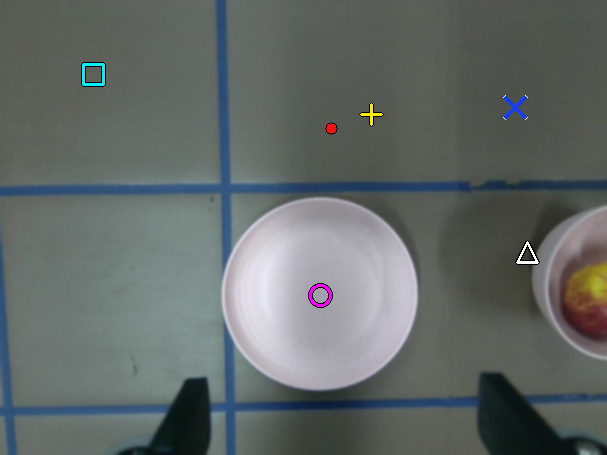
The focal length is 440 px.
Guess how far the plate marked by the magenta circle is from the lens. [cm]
47.3 centimeters

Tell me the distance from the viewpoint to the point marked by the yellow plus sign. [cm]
46.0 centimeters

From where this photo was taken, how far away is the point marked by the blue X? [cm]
46.3 centimeters

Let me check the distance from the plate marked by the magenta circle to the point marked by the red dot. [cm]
17.8 centimeters

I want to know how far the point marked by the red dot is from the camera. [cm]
46.0 centimeters

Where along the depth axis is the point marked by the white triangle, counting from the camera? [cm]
47.8 centimeters

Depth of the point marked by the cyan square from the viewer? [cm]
44.8 centimeters

